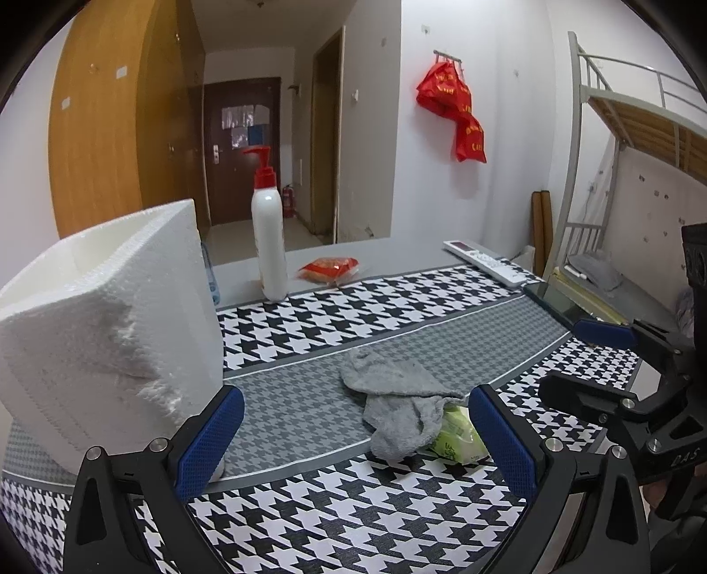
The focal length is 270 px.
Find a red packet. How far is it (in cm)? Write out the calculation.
Position in the image: (330, 270)
Opposite edges: (298, 271), (354, 271)
Apparent size = 354 - 298 = 56 px
True size ~ 8.5 cm
Depth = focal length * true size / apparent size = 270 * 8.5 / 56 = 41.0 cm
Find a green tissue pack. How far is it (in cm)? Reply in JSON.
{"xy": [457, 442], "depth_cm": 15.5}
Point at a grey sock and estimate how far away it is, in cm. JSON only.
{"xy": [398, 404], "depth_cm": 19.1}
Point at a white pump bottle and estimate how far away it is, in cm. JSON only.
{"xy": [270, 238], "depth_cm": 30.6}
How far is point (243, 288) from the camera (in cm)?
38.1
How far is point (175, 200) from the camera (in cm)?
153.3
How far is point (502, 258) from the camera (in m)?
0.522
